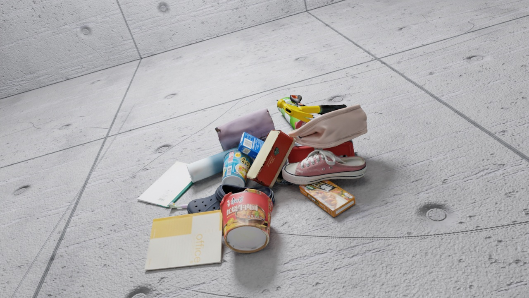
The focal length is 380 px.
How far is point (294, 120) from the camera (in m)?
1.393
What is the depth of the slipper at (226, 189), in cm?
106.0
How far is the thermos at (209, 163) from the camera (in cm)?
127.1
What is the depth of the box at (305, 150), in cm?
118.3
